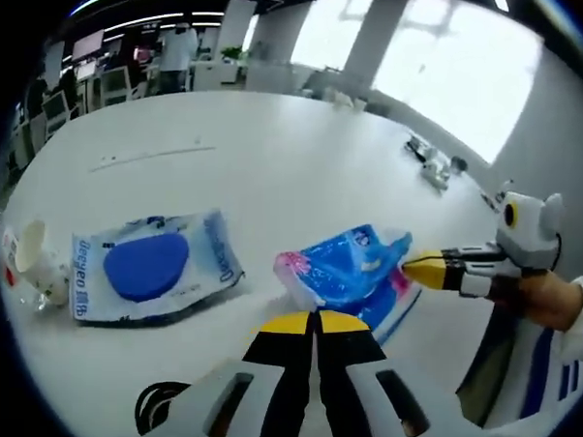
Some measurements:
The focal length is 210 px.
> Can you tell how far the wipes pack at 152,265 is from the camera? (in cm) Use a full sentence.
The wipes pack at 152,265 has a depth from the camera of 17.5 centimetres.
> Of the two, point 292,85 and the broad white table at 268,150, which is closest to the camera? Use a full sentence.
The nearer to the camera, of point 292,85 and the broad white table at 268,150, is the broad white table at 268,150.
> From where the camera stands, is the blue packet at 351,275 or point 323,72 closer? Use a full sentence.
Of the blue packet at 351,275 and point 323,72, nearest the camera position is the blue packet at 351,275.
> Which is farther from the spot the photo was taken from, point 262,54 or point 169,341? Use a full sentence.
Comparing how far point 262,54 and point 169,341 are from the camera, the farther is point 262,54.
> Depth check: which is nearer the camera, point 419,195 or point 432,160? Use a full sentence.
Between point 419,195 and point 432,160, the one that comes first in depth is point 419,195.
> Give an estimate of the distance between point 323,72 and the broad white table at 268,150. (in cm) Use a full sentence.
Measured point to point, point 323,72 and the broad white table at 268,150 are 199.5 centimetres apart.
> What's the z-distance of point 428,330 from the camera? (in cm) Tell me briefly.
The distance from the camera to point 428,330 is 19.8 centimetres.
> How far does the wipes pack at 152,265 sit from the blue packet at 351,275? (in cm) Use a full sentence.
distance from the blue packet at 351,275 to the wipes pack at 152,265 is roughly 19.5 centimetres
